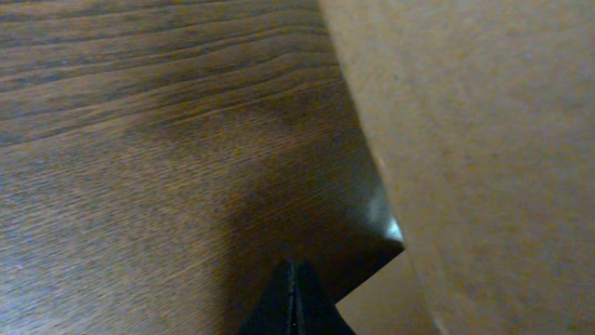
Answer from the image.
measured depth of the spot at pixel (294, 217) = 6 inches
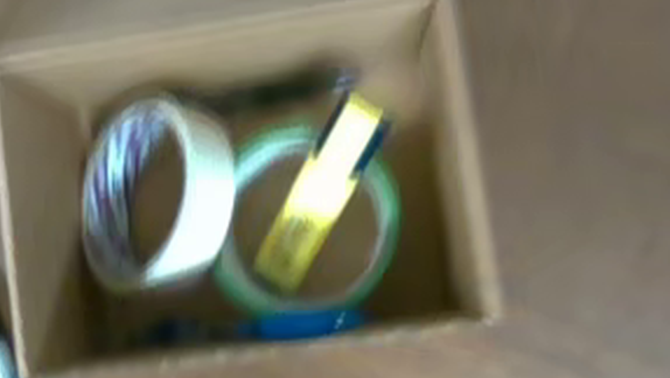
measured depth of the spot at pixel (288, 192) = 15 inches
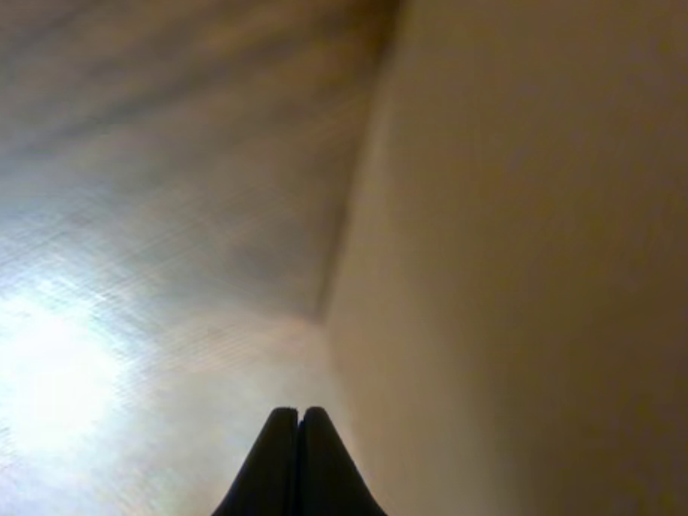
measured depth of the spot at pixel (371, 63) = 4 inches
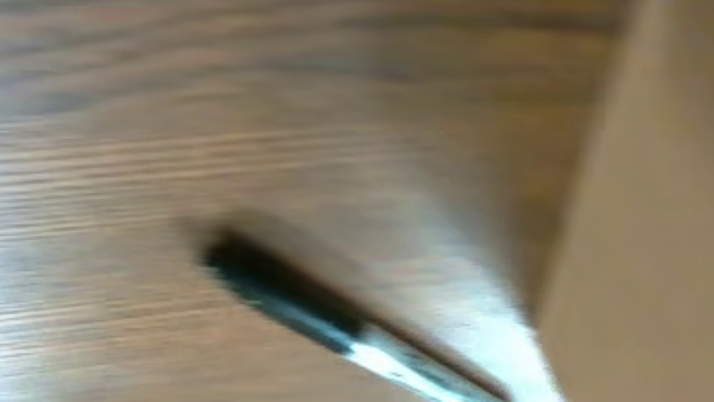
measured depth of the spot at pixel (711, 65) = 5 inches
